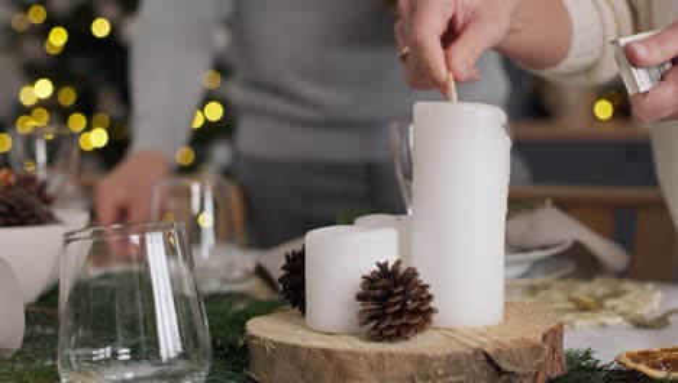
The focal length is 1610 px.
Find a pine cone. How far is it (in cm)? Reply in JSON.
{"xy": [394, 303], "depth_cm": 118.6}
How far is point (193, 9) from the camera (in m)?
2.344
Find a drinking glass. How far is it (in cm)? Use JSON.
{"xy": [207, 228], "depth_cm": 165.2}
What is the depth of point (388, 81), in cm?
224.7
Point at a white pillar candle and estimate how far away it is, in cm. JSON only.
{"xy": [461, 209], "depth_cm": 121.7}
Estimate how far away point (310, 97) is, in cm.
227.9
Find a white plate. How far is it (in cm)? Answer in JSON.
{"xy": [529, 258], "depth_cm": 159.8}
